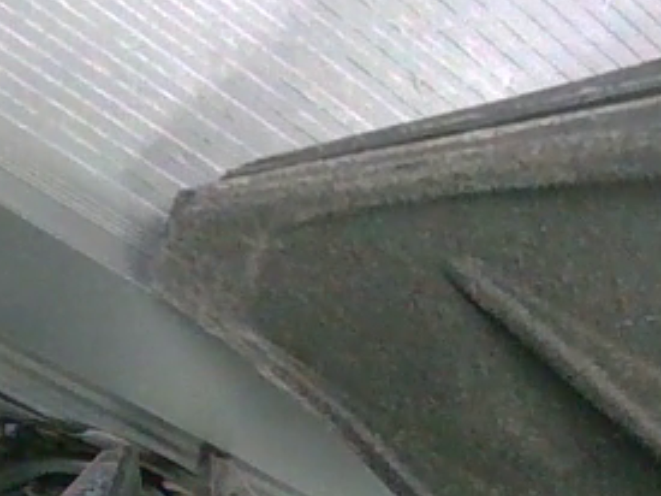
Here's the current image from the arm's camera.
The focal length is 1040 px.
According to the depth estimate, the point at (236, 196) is 4.4 inches from the camera.
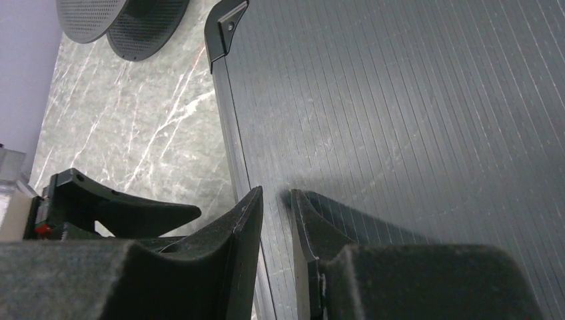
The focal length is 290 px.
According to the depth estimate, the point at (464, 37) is 4.7 inches from the camera.
